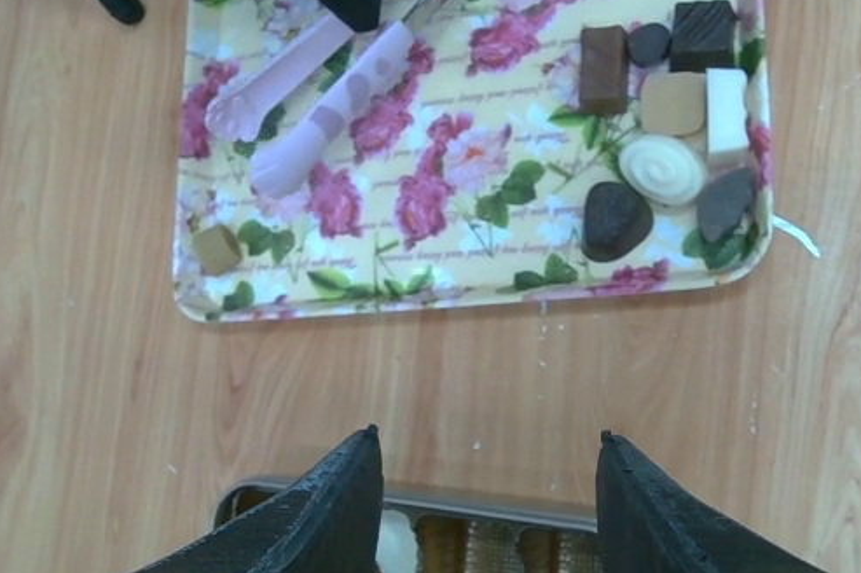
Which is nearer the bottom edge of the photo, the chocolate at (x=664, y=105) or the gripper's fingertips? The gripper's fingertips are nearer the bottom of the photo than the chocolate at (x=664, y=105).
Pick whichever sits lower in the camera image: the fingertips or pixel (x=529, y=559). In the camera image, pixel (x=529, y=559) appears lower than the fingertips.
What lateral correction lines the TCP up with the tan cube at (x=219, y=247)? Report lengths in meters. Something like 0.142 meters to the left.
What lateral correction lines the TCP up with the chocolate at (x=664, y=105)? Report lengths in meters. Something like 0.072 meters to the right.
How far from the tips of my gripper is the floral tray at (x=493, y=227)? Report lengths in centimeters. About 21.4 centimeters from the floral tray at (x=493, y=227).
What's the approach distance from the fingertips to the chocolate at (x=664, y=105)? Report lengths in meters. Roughly 0.203 meters ahead of the tips.
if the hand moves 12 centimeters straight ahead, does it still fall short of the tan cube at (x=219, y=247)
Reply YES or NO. YES
